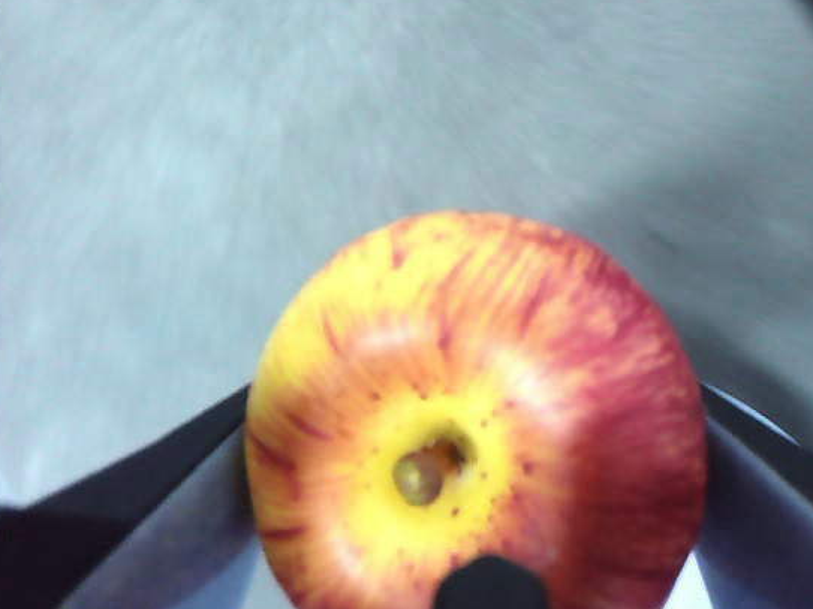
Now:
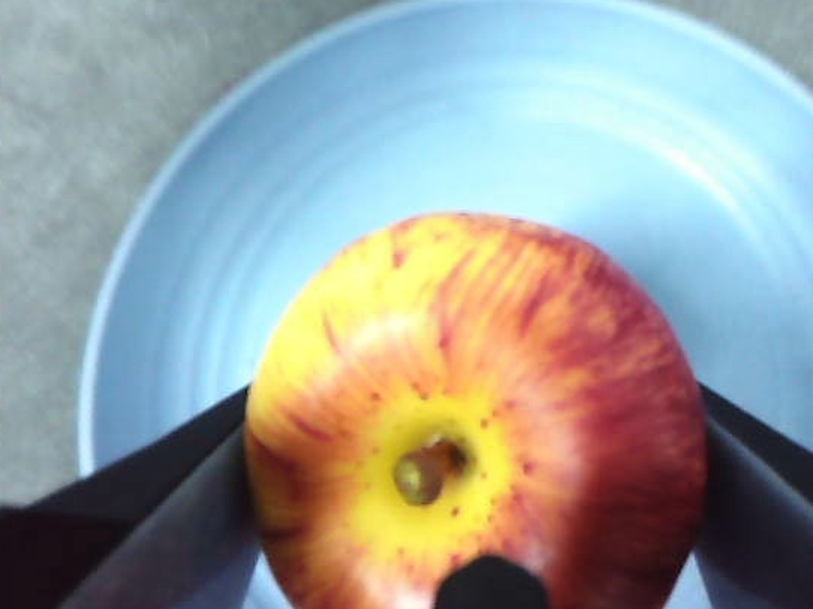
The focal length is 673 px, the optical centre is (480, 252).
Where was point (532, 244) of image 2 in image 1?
moved
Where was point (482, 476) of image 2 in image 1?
moved
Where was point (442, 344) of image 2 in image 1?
moved
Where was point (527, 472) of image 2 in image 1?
moved
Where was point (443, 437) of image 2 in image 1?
moved
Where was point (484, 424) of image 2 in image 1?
moved
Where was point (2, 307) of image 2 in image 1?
hidden
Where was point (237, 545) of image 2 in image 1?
on the gripper
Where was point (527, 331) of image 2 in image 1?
moved
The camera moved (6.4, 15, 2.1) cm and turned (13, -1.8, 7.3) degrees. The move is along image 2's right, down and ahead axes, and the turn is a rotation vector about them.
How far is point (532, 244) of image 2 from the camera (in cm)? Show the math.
In image 1: it moved, so can't triangulate
Estimated depth ≈ 9.2 cm
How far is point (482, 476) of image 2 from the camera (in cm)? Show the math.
In image 1: it moved, so can't triangulate
Estimated depth ≈ 8.5 cm
